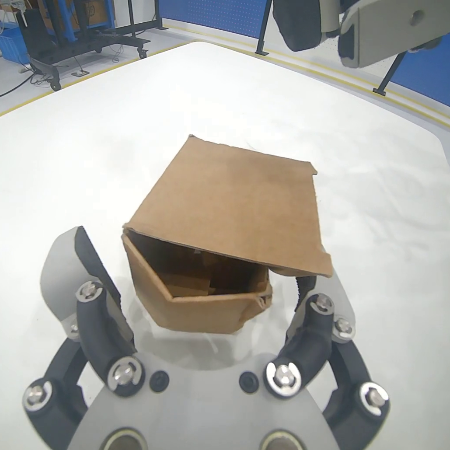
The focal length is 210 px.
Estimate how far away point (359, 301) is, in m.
0.169
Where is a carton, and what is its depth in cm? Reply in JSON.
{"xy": [227, 215], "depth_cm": 9.2}
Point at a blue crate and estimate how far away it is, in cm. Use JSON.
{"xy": [11, 45], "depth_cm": 170.8}
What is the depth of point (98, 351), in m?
0.063
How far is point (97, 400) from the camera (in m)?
0.052
